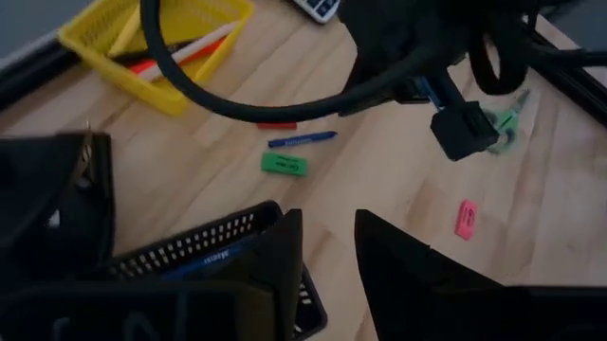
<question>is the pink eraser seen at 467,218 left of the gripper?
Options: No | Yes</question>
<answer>No</answer>
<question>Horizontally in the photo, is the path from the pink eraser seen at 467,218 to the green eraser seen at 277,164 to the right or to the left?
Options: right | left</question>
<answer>left</answer>
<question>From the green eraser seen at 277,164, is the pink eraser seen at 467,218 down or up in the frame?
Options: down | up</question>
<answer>down</answer>
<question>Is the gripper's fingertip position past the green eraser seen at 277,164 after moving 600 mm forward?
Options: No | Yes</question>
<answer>Yes</answer>
